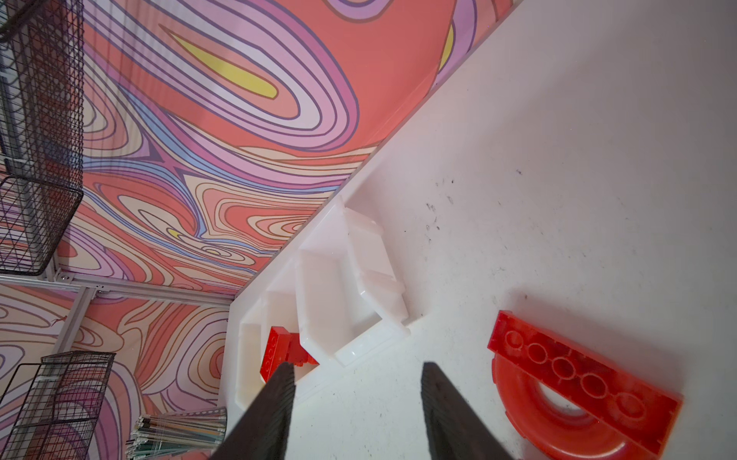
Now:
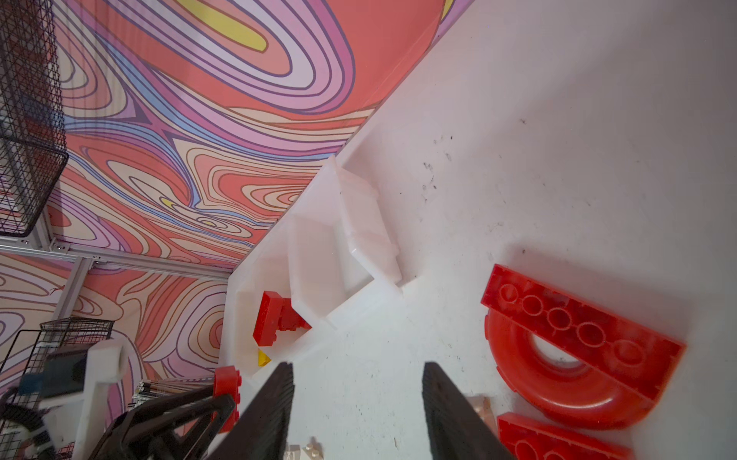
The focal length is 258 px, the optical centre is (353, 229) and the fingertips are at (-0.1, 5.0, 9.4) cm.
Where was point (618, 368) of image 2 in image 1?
[621, 420]
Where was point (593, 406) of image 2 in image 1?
[599, 456]
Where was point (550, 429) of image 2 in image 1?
out of view
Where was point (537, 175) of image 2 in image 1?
[535, 224]
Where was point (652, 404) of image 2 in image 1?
[655, 458]
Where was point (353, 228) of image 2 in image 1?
[361, 270]
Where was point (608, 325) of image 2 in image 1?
[609, 377]
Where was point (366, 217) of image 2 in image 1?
[372, 257]
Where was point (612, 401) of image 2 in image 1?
[617, 453]
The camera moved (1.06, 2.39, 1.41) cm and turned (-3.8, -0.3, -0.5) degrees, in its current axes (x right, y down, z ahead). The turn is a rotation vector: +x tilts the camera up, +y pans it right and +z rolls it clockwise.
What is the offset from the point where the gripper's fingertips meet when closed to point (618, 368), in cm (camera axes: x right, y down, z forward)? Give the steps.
In image 1: (621, 420)
Lens distortion: small, but non-square pixels can throw off triangulation
Depth by eye ~ 14.3 cm
Right of the camera ~ 14.8 cm
Down from the camera ~ 7.2 cm
Offset = (right, down, depth) - fingertips = (14.8, 7.2, 14.3) - (-0.1, 5.0, 9.4) = (14.9, 2.2, 4.9) cm
Would the fingertips close on that exact spot? no
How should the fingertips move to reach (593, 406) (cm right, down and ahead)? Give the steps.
In image 1: (599, 456)
Lens distortion: small, but non-square pixels can throw off triangulation
Depth by eye ~ 15.2 cm
Right of the camera ~ 14.2 cm
Down from the camera ~ 9.8 cm
Offset = (right, down, depth) - fingertips = (14.2, 9.8, 15.2) - (-0.1, 5.0, 9.4) = (14.3, 4.8, 5.8) cm
Would the fingertips close on that exact spot? no
